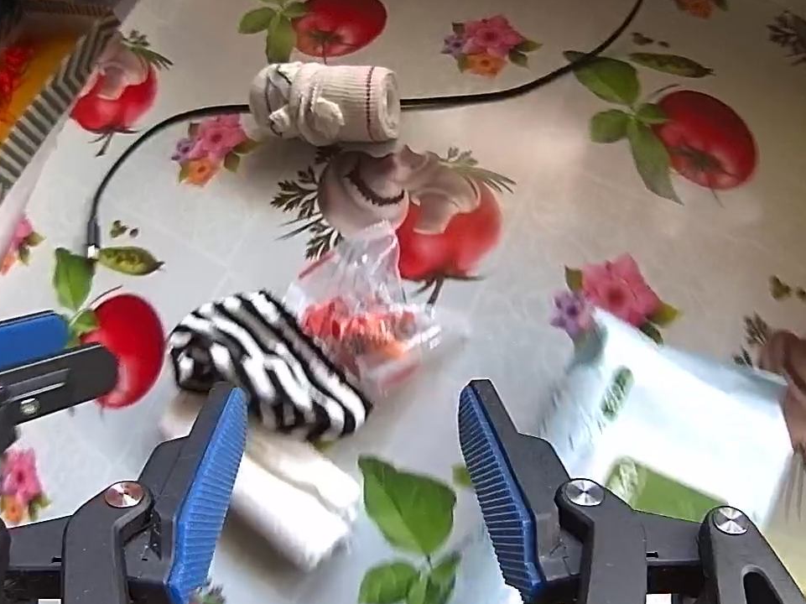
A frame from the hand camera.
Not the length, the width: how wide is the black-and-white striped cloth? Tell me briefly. 44 mm, roughly.
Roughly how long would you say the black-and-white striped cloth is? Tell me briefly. I'd say 88 mm.
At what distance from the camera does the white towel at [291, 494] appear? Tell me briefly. Roughly 198 mm from the viewpoint.
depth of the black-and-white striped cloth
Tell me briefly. Its depth is about 210 mm.
